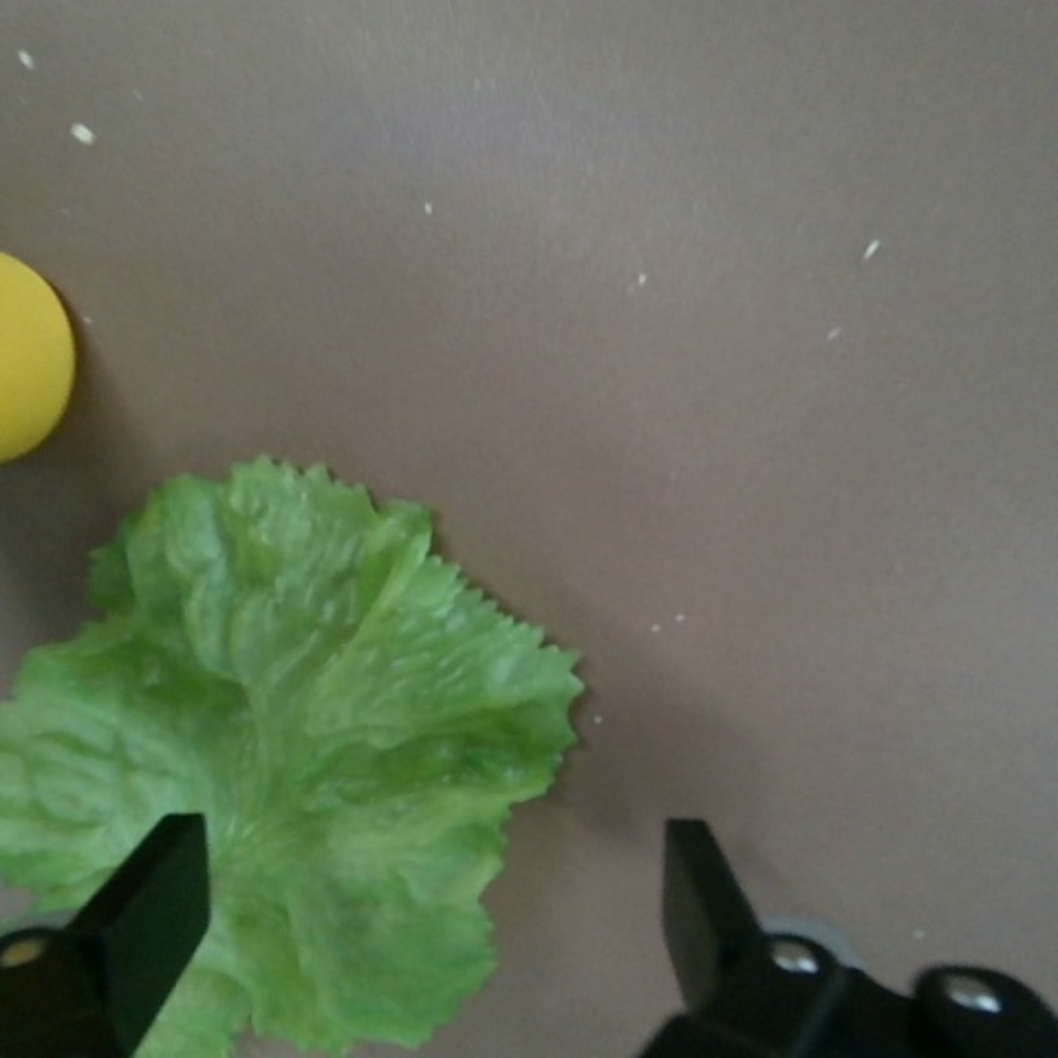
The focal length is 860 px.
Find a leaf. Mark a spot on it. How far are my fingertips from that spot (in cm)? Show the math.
Where the fingertips would meet: pixel (443, 843), depth ≈ 16.4 cm
Leaf: pixel (285, 728), depth ≈ 17.3 cm
Forward = object depth - fingertip depth = 17.3 - 16.4 = 0.9 cm
Right of the fingertips ≈ -3.3 cm
Down from the fingertips ≈ -2.0 cm
Total distance = √(forward² + right² + down²) = √(0.9² + (-3.3)² + (-2.0)²) = 4.0 cm
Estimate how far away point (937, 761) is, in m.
0.152
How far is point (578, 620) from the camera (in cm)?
16.6
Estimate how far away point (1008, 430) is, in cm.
14.4
